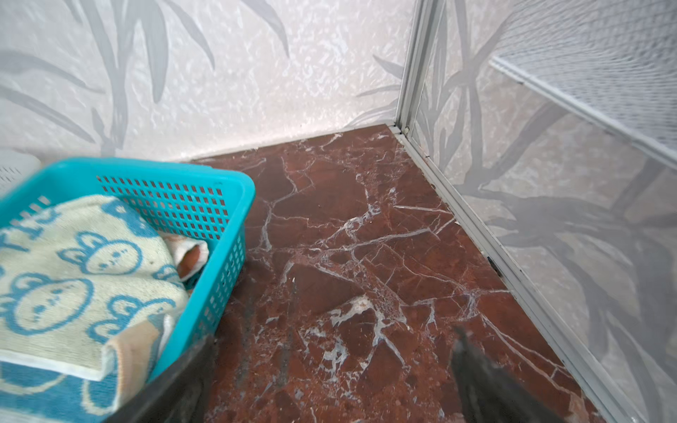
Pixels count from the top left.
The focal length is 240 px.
Query: How far away from the viewer does point (119, 22) sit?
Result: 33.3 cm
Query: How far away from the viewer does point (475, 100) sit?
Result: 36.9 cm
Query: How far away from the viewer does point (440, 121) sit?
Result: 45.3 cm
Query: How far away from the viewer does point (390, 331) sit?
Result: 25.7 cm
Query: How far away from the viewer does point (322, 54) sit?
Result: 42.8 cm
Query: How far away from the viewer does point (247, 46) sit?
Result: 39.2 cm
Query: Compute the depth of point (472, 323) in camera coordinates.
Result: 25.8 cm
Query: Q: distance between point (119, 22) and point (390, 331)?
Result: 52.2 cm
